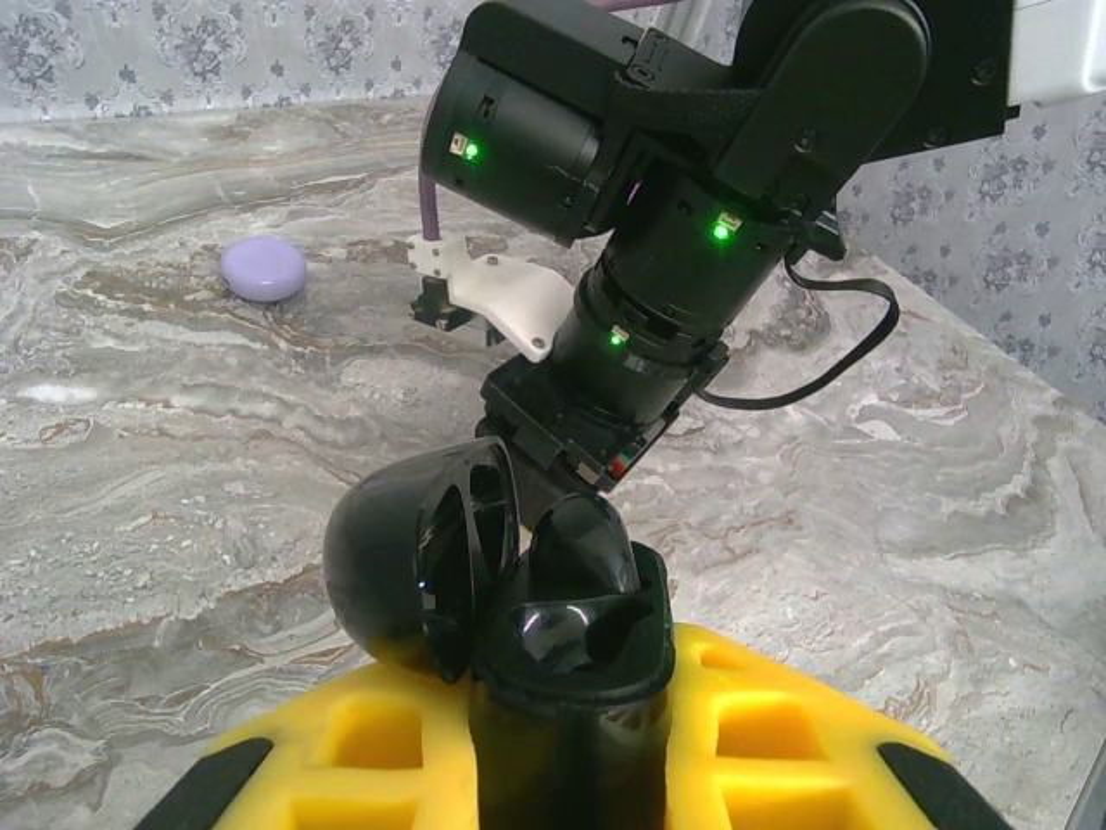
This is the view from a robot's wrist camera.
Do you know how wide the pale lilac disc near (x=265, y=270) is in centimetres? 5 cm
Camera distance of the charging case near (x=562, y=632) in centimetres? 8 cm
